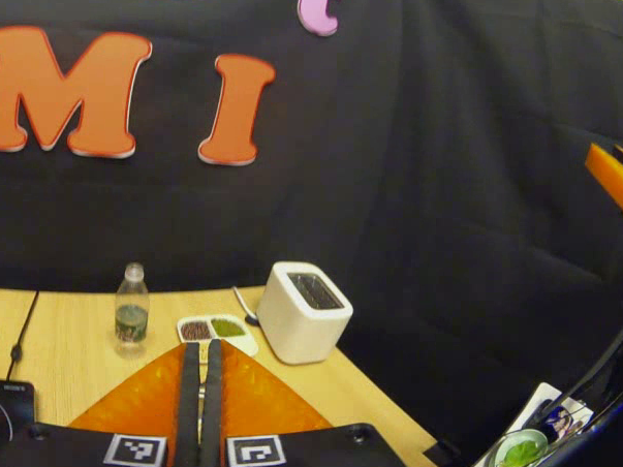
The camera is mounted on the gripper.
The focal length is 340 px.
The spot at pixel x=293, y=222 — depth?
Answer:
832 mm
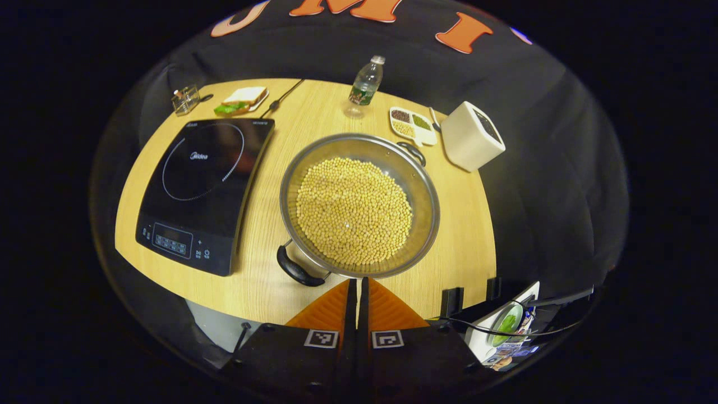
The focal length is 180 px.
The spot at pixel x=294, y=274 — depth?
Answer:
199 mm
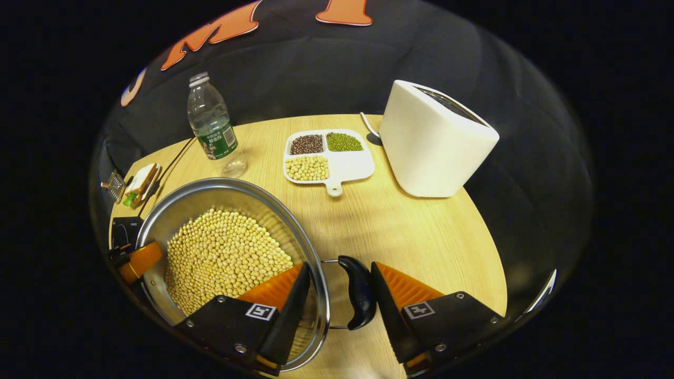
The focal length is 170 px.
The spot at pixel x=254, y=263 — depth?
Answer:
159 mm
